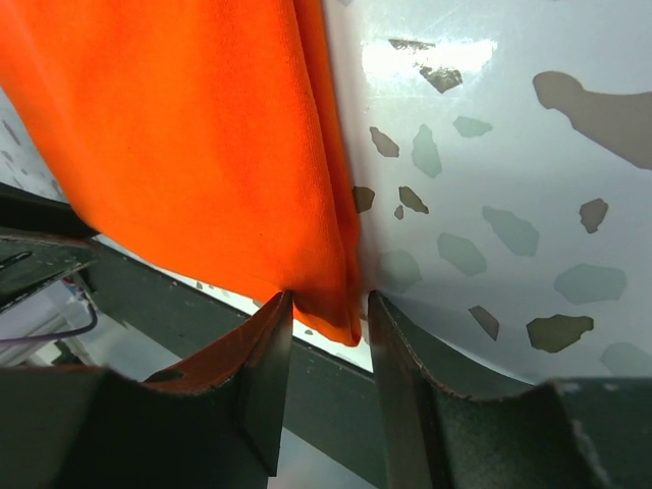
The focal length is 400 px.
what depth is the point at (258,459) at 3.2 in
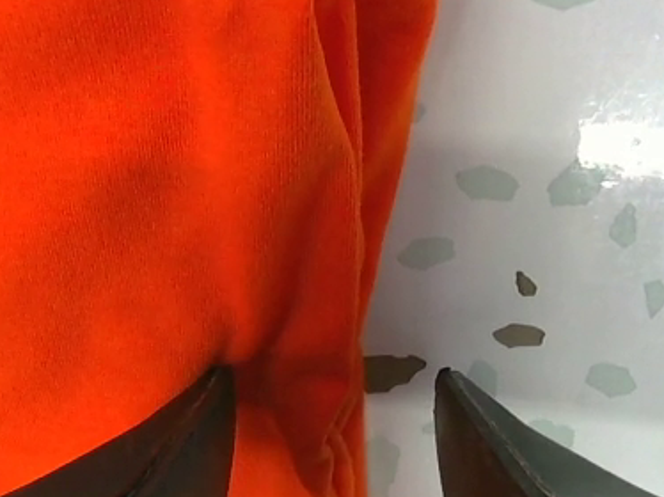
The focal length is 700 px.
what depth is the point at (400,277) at 5.7 in
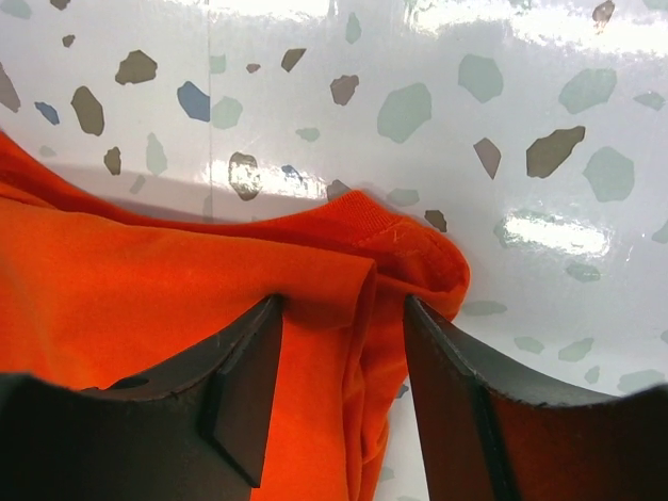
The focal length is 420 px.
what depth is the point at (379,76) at 5.5 in
